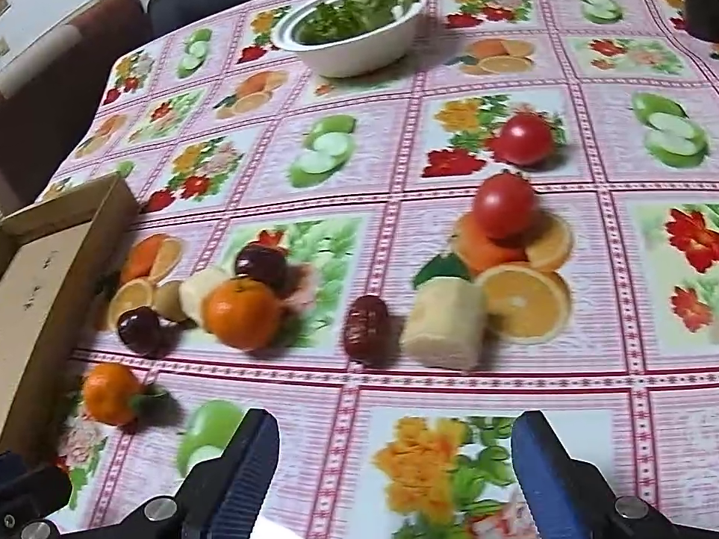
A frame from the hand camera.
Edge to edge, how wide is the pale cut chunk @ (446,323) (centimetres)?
3.2 cm
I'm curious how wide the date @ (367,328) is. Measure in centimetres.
2.1 cm
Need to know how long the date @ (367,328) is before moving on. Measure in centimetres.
3.1 cm
